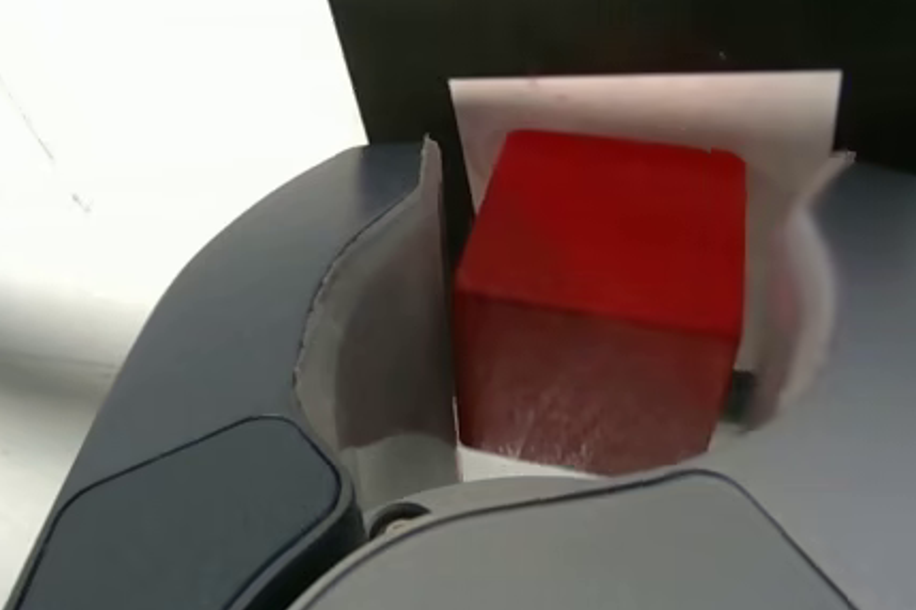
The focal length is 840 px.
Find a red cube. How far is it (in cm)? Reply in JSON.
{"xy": [601, 278], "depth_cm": 11.7}
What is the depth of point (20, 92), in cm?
17.4
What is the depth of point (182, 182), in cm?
17.8
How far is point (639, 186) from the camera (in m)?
0.13
